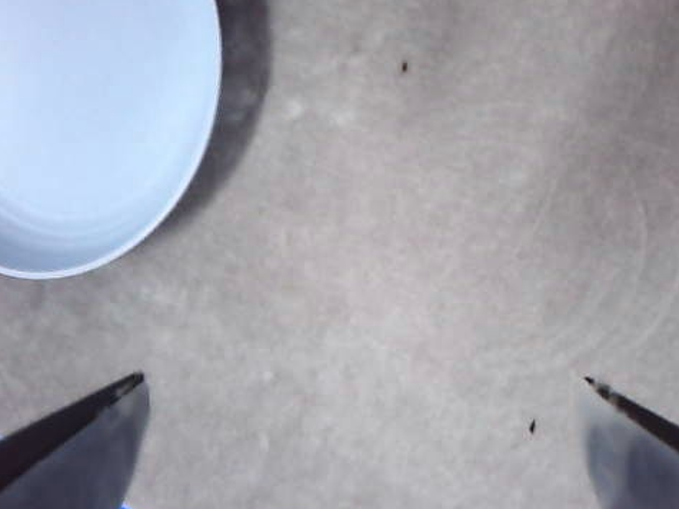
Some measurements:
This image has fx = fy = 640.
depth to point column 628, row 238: 0.256 meters
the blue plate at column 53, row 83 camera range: 0.339 meters
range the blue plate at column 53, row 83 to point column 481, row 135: 0.218 meters
